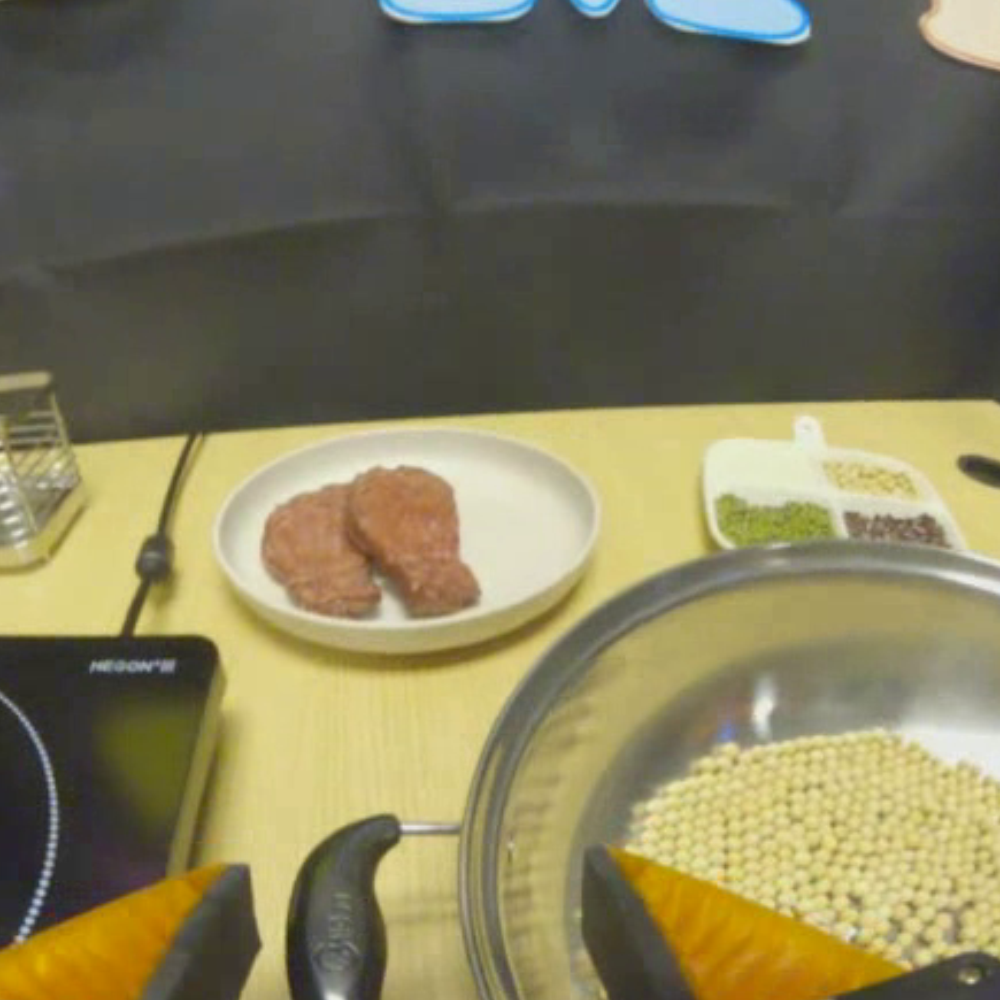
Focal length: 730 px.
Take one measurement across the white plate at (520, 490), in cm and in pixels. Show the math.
Physical span ≈ 21.2 cm
Edge pixels: (214, 540), (594, 540)
Apparent span = 594 - 214 = 380 px
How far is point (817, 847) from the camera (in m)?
0.20
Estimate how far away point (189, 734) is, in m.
0.23
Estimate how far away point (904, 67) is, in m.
0.44
